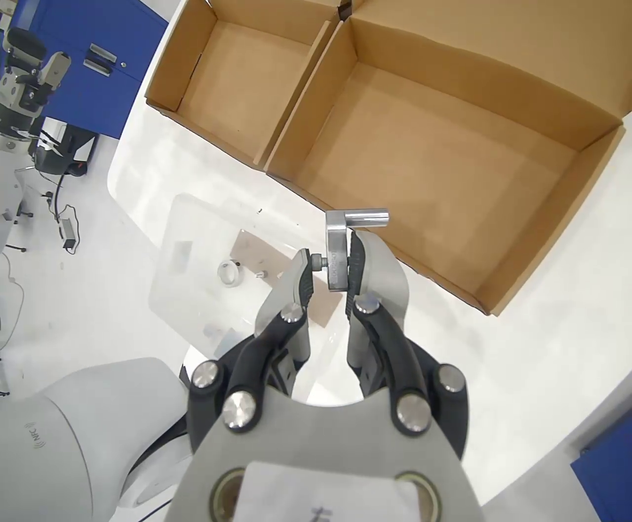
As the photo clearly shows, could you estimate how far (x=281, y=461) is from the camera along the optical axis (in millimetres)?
50

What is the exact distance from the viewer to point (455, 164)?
0.295 meters

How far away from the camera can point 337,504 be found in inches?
1.69

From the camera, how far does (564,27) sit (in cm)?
21.4

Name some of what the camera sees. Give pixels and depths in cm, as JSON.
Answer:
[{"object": "steel bracket", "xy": [337, 248], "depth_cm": 12.7}]

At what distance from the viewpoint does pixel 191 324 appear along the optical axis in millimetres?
369

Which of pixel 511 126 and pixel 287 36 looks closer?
pixel 511 126

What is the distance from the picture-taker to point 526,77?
0.721 ft

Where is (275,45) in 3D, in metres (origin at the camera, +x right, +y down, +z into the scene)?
(-0.088, -0.353, 0.392)

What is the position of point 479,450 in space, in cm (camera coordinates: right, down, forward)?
(19.7, 25.9, 29.3)

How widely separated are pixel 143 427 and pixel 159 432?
1.26 inches

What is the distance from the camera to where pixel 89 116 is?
3.026ft

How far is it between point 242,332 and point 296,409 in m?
0.397

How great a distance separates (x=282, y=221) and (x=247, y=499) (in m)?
0.362

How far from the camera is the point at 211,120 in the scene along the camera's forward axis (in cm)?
44.0

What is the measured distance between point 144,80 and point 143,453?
2.506ft

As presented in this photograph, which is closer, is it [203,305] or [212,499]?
[212,499]

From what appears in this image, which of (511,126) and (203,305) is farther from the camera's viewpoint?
(203,305)
